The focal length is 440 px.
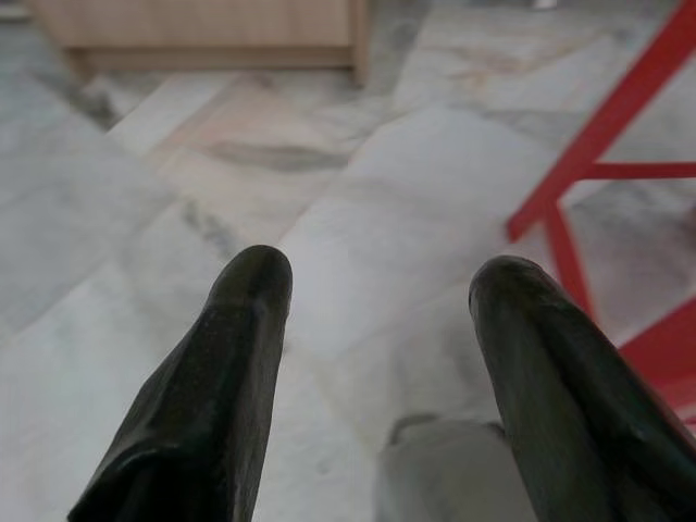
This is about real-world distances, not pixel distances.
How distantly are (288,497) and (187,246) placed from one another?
0.406 meters

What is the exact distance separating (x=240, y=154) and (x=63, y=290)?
365 millimetres

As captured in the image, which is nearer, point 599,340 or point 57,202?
point 599,340

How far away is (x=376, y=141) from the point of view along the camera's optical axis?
2.642 ft

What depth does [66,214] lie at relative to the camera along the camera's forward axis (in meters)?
0.774

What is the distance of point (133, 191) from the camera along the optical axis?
78.2cm

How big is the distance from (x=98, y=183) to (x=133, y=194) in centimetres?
7.8

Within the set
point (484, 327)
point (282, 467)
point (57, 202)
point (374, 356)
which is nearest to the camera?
point (484, 327)

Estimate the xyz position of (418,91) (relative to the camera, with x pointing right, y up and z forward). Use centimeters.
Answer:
(13.5, 33.3, 85.6)

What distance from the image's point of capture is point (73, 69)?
87.1cm

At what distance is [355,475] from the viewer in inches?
21.05

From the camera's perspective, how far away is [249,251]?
10.0 centimetres

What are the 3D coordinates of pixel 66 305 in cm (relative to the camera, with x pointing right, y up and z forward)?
(-43.2, -6.5, 67.6)

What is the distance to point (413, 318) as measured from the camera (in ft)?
2.059

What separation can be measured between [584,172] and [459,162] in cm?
29.3

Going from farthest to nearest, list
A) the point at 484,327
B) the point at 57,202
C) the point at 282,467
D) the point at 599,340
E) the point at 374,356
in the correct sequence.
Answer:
the point at 57,202
the point at 374,356
the point at 282,467
the point at 484,327
the point at 599,340

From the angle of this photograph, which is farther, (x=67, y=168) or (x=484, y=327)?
(x=67, y=168)

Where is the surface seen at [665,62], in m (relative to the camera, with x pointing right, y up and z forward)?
(0.272, 0.173, 0.376)

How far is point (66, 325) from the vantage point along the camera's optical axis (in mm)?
656

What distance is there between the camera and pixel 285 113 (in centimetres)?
84.3

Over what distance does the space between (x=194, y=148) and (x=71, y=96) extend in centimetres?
31.6

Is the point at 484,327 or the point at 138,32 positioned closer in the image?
the point at 484,327

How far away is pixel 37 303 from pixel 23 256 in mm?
115
